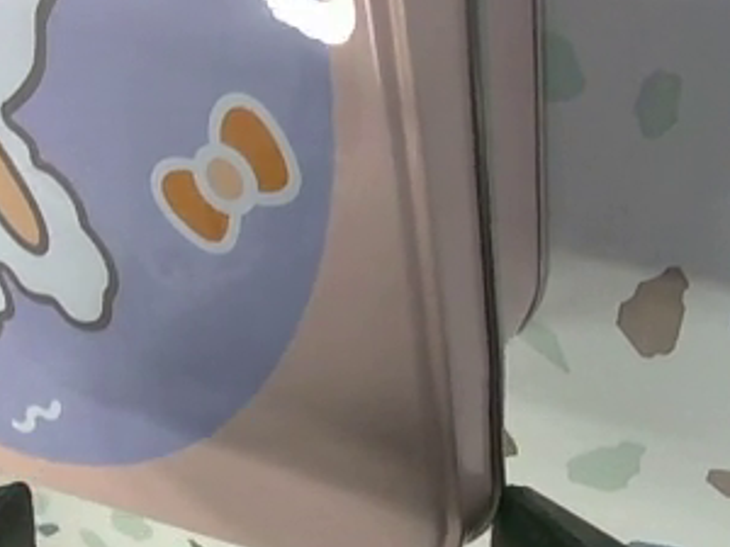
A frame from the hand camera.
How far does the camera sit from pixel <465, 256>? 121 millimeters
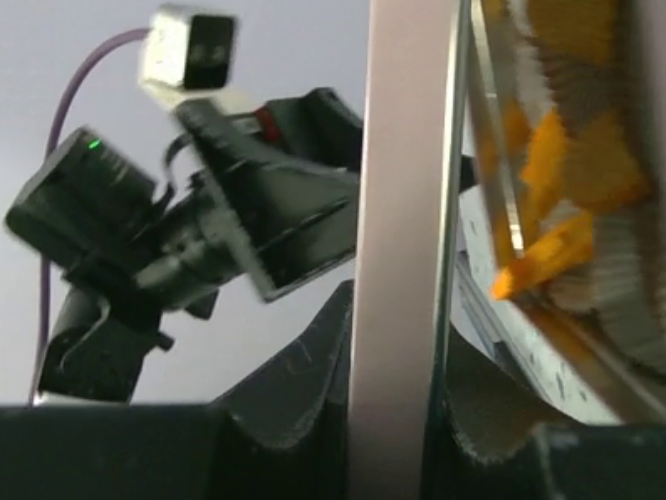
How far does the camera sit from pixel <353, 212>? 294 millimeters
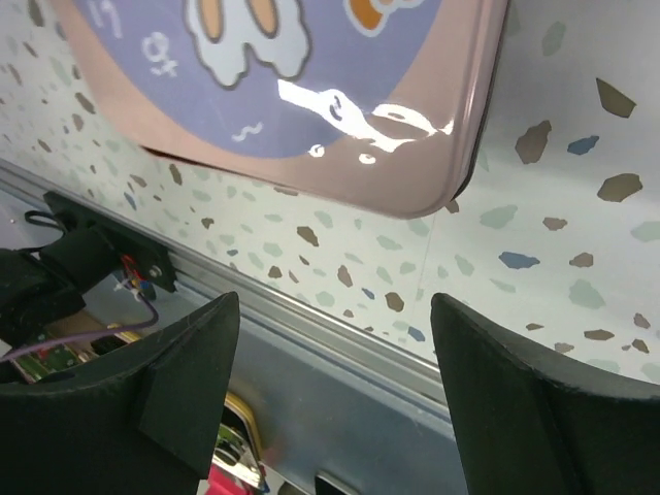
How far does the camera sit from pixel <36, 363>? 679 millimeters
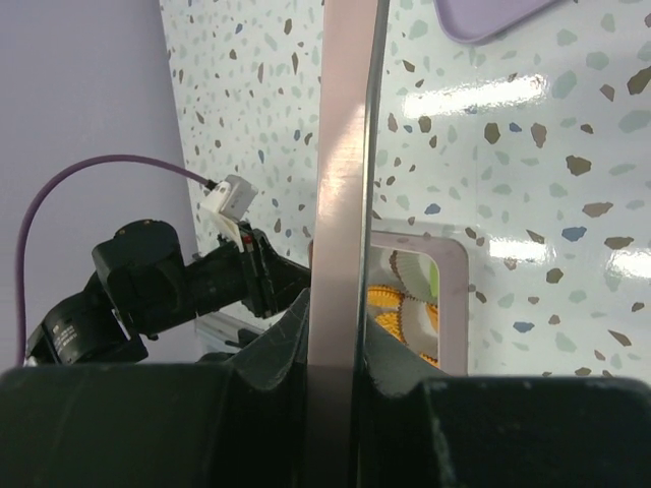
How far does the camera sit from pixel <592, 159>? 314 millimeters
